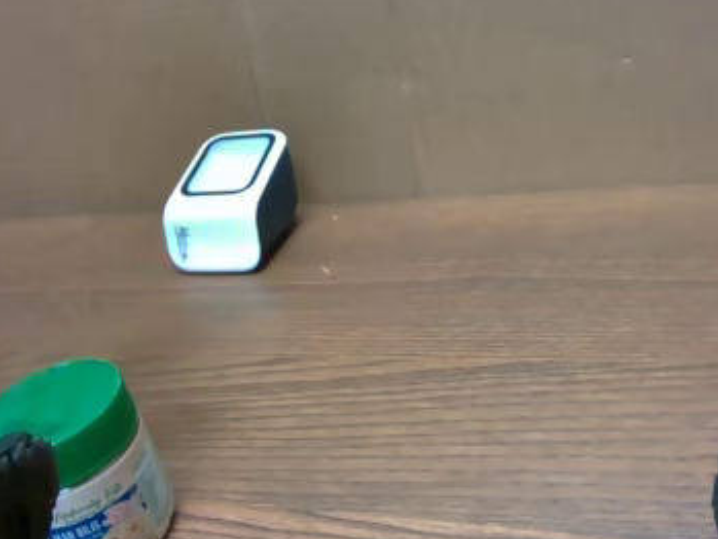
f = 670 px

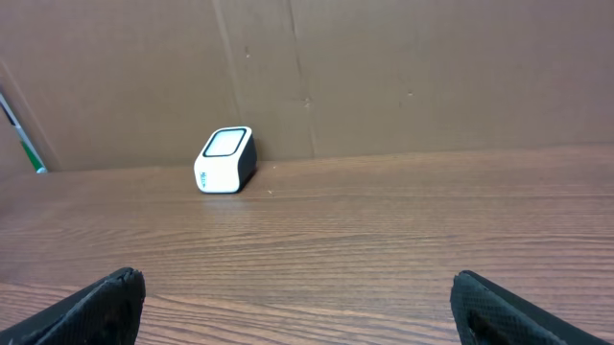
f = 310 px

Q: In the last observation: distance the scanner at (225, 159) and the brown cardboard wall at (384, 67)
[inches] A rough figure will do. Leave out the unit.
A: 13
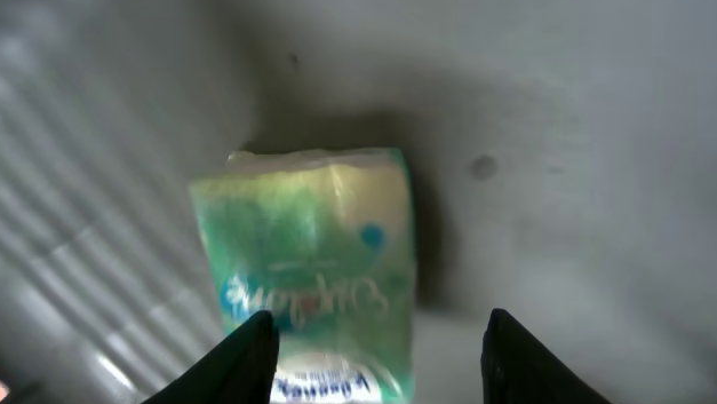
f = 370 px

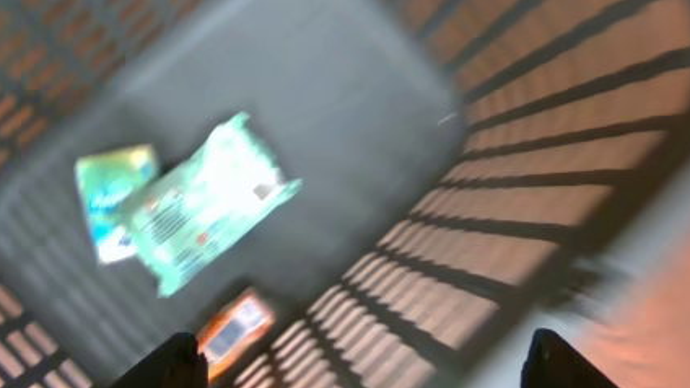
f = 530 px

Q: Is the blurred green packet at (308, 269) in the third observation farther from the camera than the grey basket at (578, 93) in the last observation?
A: no
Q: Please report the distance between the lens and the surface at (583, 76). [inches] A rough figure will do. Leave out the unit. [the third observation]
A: 4
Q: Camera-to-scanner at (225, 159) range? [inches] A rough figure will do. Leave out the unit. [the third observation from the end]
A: 22
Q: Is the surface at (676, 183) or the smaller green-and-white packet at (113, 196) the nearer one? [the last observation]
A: surface at (676, 183)
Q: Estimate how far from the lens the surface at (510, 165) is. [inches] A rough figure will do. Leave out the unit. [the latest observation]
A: 13
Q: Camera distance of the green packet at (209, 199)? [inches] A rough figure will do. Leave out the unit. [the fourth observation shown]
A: 15
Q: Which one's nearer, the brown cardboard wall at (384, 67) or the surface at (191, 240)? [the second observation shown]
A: surface at (191, 240)
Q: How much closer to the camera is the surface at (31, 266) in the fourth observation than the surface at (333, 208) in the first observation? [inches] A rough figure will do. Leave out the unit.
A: 11
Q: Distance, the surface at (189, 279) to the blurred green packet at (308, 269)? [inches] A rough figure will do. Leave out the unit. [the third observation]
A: 3
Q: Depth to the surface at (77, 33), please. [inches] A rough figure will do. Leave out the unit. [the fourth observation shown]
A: 13
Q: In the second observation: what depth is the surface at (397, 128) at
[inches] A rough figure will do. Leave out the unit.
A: 23
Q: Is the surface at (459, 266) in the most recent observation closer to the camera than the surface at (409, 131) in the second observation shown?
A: yes
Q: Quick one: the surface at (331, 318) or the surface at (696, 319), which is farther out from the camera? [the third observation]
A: surface at (696, 319)
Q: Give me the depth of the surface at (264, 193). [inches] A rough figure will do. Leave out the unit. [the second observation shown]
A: 22
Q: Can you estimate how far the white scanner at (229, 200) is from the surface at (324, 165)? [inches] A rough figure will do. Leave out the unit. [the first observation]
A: 6
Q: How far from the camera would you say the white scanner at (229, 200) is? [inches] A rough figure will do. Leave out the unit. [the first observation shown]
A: 22
